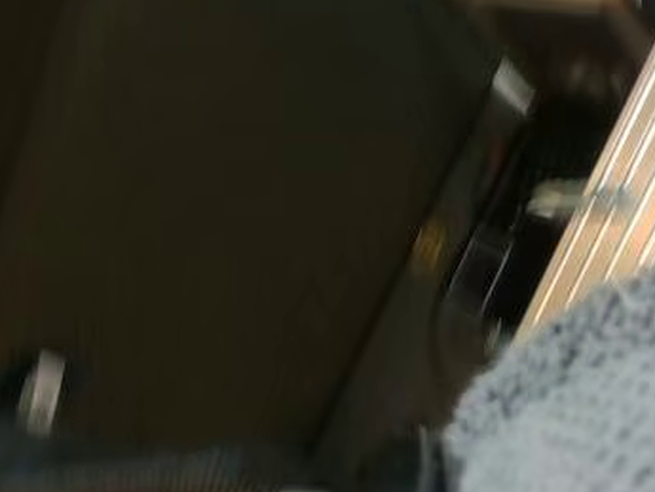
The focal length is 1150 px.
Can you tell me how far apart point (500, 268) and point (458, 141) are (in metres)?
0.193

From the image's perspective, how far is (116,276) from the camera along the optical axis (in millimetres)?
1323

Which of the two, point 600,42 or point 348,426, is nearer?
point 600,42

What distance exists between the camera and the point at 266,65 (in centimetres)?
118.3

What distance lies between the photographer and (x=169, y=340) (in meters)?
1.402

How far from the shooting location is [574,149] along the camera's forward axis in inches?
42.79

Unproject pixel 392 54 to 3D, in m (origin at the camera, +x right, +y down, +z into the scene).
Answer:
(0.067, -0.200, 1.203)

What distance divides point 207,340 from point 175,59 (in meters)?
0.394

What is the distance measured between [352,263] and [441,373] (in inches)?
7.29

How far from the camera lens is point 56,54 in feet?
3.721

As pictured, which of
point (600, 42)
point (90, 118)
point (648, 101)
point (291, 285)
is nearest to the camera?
point (648, 101)

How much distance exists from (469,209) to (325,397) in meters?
0.395

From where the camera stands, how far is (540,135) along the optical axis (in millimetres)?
1148

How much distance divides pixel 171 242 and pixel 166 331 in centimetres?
13.6

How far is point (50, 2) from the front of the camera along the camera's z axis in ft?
3.612

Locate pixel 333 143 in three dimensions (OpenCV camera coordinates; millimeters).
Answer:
(6, -112, 1260)

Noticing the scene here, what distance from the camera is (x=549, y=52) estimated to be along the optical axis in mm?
1025

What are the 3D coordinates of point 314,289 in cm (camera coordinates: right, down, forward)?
(-1.6, 5.3, 139.5)

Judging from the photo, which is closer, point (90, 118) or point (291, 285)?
point (90, 118)

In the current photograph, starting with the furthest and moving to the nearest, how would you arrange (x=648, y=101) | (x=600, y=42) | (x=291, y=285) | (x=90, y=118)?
1. (x=291, y=285)
2. (x=90, y=118)
3. (x=600, y=42)
4. (x=648, y=101)

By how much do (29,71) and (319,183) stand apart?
32.9 centimetres

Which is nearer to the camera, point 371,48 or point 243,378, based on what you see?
point 371,48

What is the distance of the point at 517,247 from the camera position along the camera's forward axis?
1147mm
